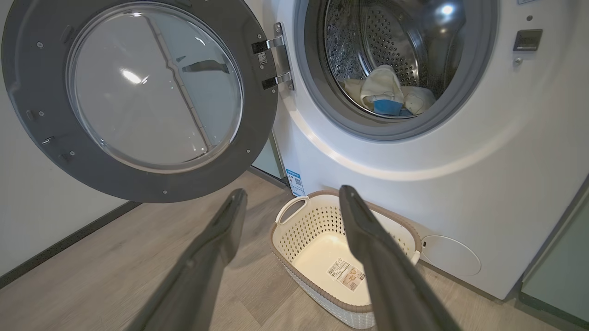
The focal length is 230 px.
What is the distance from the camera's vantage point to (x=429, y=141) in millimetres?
358

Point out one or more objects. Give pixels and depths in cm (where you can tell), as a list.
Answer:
- pale-green cabinet (557,271)
- drum (368,41): 63.7 cm

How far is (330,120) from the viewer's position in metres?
0.491

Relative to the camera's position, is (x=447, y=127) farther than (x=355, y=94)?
No

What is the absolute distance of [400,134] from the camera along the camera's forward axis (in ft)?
1.276

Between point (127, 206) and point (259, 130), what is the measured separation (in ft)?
2.874

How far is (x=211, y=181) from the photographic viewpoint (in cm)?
51.0

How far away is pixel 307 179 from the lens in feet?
2.179

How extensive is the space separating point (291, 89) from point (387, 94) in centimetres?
21.4

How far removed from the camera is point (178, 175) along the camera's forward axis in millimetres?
463

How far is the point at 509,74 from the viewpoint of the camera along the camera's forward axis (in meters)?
0.243

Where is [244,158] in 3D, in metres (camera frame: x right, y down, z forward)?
(-0.113, -0.016, 0.522)

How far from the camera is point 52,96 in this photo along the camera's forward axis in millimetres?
321

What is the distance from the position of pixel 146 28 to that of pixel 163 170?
0.825 feet

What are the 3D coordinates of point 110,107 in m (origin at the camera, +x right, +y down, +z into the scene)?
(-0.306, -0.098, 0.366)

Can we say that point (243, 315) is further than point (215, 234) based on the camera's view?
Yes

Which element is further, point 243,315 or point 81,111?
point 243,315

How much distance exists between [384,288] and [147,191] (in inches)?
19.81
